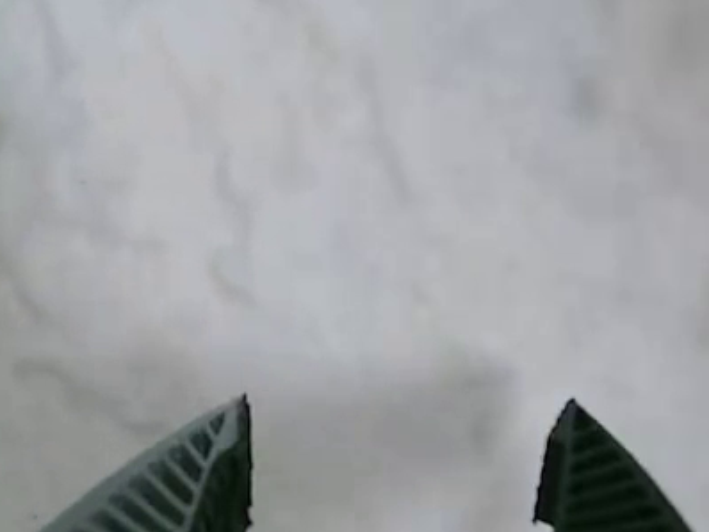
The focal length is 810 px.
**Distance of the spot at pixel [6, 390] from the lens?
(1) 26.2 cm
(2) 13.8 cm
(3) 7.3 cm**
(2)

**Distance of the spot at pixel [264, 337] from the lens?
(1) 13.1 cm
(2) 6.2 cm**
(1)

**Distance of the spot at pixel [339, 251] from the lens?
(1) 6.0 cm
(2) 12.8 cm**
(2)

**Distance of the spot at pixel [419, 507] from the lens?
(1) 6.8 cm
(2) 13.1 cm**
(2)

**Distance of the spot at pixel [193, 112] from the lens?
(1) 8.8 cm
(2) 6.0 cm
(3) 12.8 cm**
(3)

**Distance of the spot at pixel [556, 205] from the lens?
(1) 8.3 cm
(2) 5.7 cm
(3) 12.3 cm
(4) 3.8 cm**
(3)

